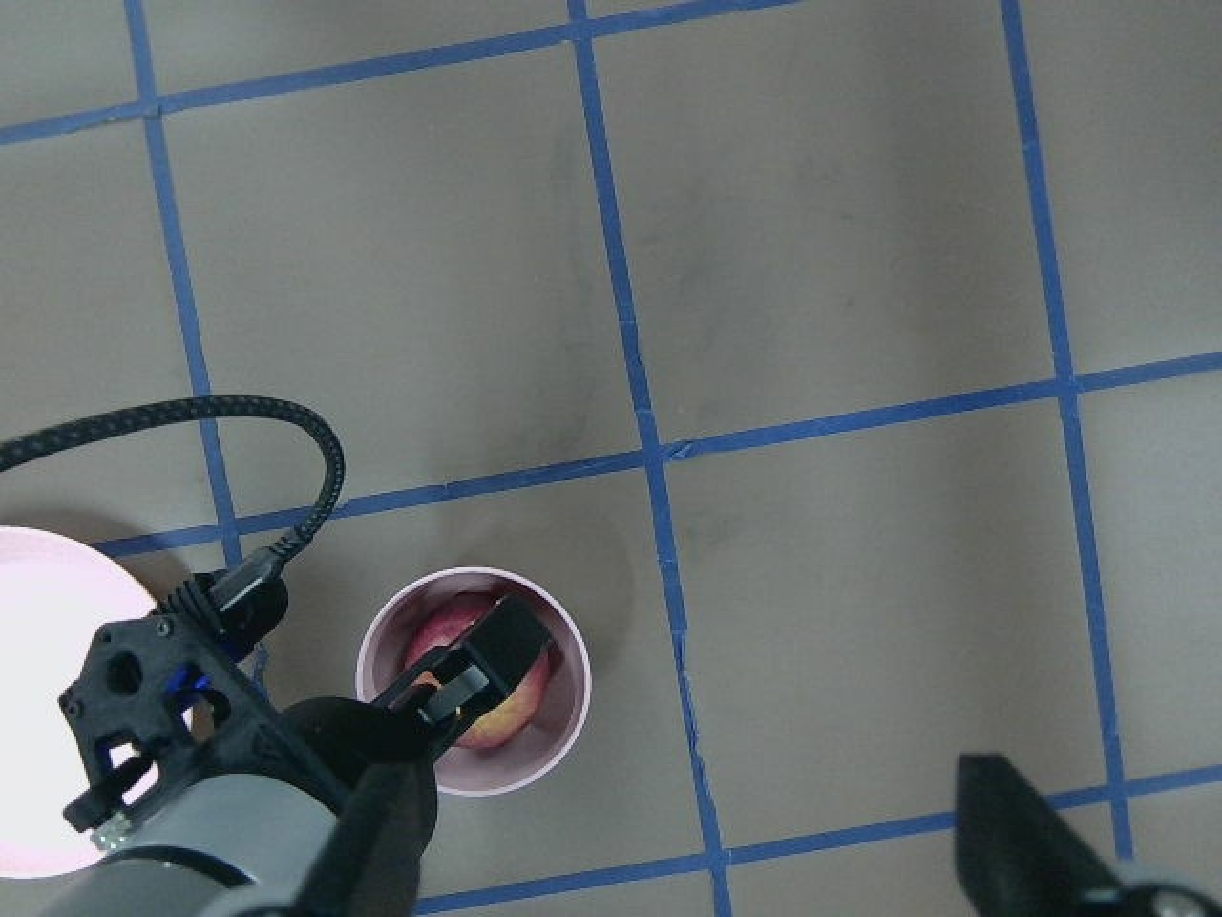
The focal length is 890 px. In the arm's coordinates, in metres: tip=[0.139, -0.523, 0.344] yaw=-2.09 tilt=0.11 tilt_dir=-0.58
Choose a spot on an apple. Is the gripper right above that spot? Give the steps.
Apple: pixel (461, 606)
Spot straight below the gripper: (638, 565)
Offset right in the picture ≈ -0.097 m
Offset up in the picture ≈ -0.017 m
Picture right, in the arm's axes = (cos(yaw), sin(yaw)) = (cos(-2.09), sin(-2.09)) = (-0.496, -0.868)
Picture up, in the arm's axes = (-sin(yaw), cos(yaw)) = (0.868, -0.496)
Move = offset right × picture right + offset up × picture up = -0.097 × (-0.496, -0.868) + (-0.017) × (0.868, -0.496) = (0.033, 0.093) m
Goal = tip + move = (0.139, -0.523) + (0.033, 0.093) = (0.172, -0.430) m
Length of the move = √(0.033² + 0.093²) = 0.099 m
Lined up (within 0.02 m)? 0.099 ≥ 0.02, so no
